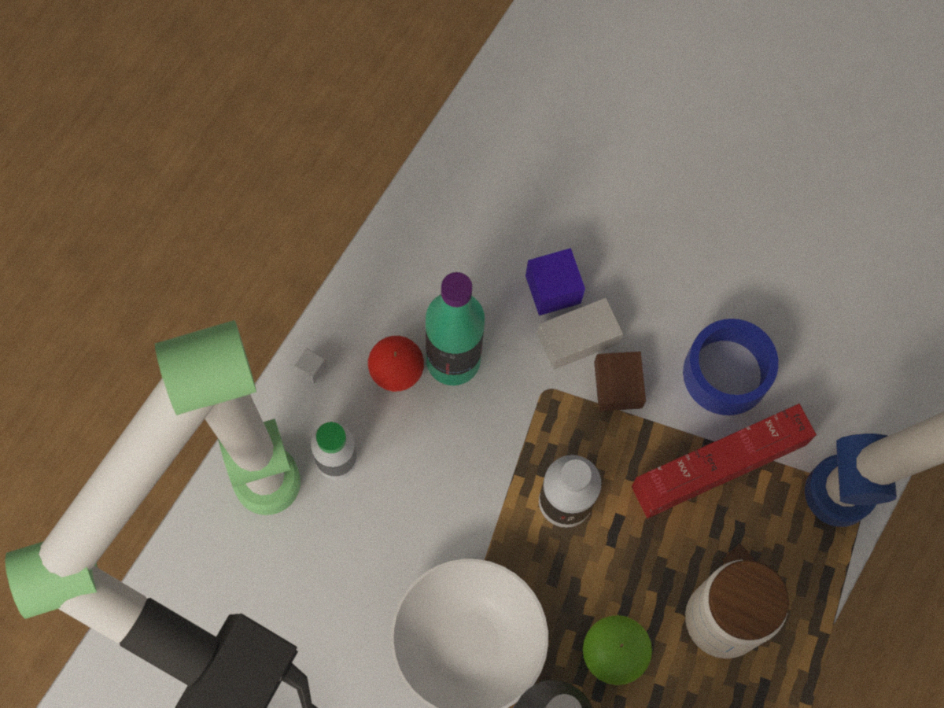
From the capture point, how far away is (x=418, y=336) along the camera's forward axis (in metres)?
1.69

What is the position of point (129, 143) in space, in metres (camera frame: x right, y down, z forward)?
(-0.592, -0.363, 2.660)

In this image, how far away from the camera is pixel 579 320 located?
1.67 m

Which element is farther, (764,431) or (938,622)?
(938,622)

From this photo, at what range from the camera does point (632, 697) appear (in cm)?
158.0

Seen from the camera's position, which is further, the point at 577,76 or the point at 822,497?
the point at 577,76

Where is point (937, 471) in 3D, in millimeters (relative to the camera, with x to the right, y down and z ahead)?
(761, 192, 2519)

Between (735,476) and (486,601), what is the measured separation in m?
0.30

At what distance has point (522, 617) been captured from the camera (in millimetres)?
1582

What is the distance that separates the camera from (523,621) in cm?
158.1

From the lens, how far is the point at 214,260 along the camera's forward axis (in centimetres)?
259.9

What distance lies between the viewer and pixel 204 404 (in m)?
1.08

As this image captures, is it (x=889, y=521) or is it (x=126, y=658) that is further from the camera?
(x=889, y=521)

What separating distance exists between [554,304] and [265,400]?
331 millimetres

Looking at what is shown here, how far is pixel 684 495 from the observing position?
5.261 feet

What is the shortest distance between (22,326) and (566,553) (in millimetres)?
1284

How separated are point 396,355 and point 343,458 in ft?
0.42
